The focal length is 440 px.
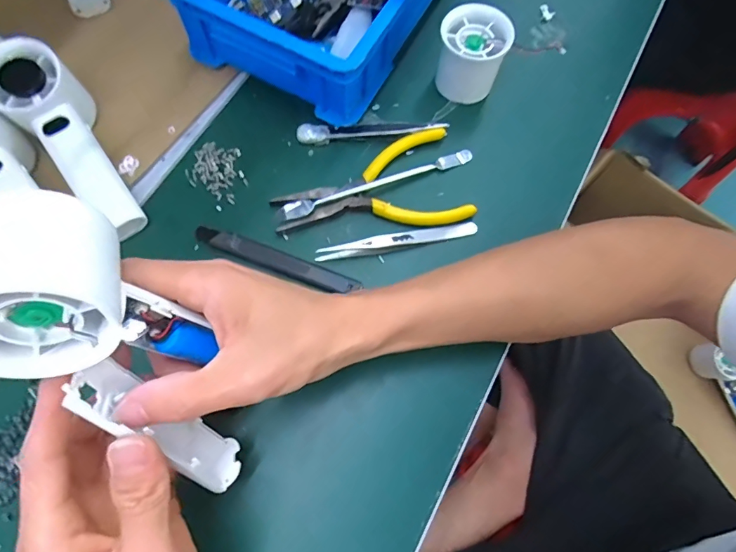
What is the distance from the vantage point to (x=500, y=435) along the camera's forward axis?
0.545 meters

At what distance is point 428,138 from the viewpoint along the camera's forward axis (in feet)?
1.207

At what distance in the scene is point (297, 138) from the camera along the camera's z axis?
368mm

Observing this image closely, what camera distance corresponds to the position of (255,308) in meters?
0.221

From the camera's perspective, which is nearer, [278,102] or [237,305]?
[237,305]

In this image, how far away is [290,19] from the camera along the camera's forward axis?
37.6 cm

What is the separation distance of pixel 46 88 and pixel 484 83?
1.120 feet

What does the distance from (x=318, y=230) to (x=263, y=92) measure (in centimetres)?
14.4

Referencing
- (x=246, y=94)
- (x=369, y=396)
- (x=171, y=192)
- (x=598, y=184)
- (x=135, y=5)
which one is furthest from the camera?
(x=598, y=184)

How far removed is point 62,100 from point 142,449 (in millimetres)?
278

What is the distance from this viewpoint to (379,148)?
1.210ft

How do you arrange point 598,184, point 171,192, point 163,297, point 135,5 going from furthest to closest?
point 598,184
point 135,5
point 171,192
point 163,297

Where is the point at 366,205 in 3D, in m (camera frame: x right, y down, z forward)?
(-0.001, -0.055, 0.344)

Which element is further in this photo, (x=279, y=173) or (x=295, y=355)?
(x=279, y=173)

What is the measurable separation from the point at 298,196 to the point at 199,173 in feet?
0.284

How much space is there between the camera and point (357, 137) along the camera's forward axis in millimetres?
366

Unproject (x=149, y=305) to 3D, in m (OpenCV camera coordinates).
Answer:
(-0.102, 0.014, 0.207)

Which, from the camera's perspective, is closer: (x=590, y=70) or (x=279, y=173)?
(x=279, y=173)

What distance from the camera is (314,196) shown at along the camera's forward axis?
345 mm

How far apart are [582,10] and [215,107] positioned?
36.6cm

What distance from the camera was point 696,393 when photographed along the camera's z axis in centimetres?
61.8

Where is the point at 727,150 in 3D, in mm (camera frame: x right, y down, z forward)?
(723, -252, 892)

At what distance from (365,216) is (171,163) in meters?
0.165
